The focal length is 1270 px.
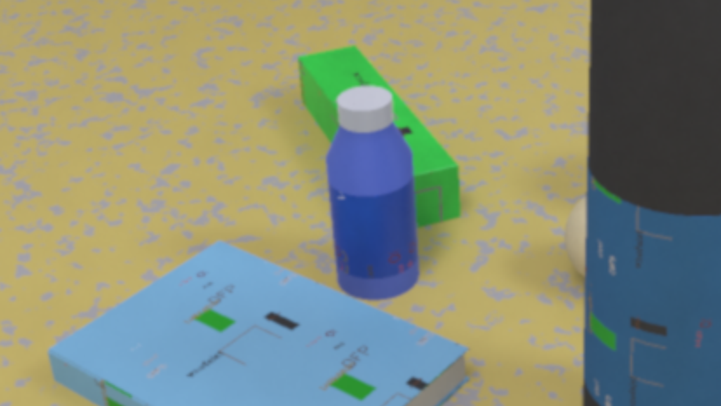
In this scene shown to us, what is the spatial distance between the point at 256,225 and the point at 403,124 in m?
0.116

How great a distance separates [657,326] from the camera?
1.743ft

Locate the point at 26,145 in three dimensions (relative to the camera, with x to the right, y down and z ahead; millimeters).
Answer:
(-238, -42, 925)

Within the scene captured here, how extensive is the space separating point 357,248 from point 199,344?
10.4cm

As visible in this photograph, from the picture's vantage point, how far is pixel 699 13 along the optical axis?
458 millimetres

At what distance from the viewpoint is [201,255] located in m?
0.748

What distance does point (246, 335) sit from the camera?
678 millimetres

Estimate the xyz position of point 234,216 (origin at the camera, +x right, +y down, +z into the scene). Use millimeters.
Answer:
(-81, 9, 821)

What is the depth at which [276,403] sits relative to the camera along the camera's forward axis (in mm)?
630

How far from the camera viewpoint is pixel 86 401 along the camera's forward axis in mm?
675

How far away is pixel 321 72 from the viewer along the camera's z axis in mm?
906

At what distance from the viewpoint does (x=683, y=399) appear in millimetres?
547

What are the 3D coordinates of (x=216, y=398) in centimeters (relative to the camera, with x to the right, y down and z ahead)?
(-7.1, 9.6, 63.7)

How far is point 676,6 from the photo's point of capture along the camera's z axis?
1.512ft
